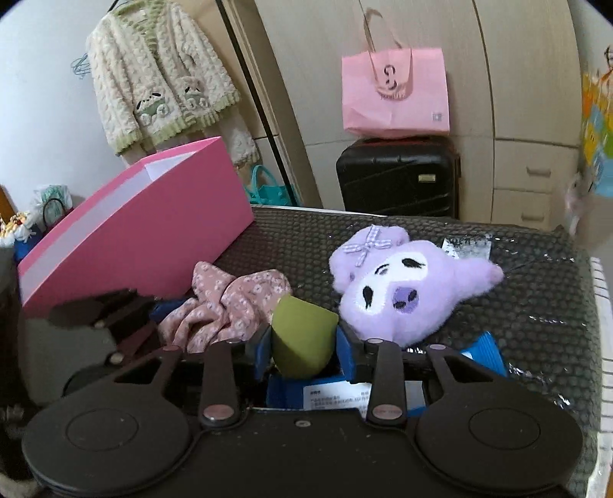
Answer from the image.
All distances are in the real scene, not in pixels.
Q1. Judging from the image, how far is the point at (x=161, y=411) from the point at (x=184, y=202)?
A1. 232 millimeters

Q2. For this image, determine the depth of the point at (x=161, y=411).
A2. 53 millimeters

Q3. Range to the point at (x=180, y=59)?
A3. 825 millimeters

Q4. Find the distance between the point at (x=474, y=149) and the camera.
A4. 754 millimeters

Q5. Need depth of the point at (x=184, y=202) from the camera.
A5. 250 millimeters

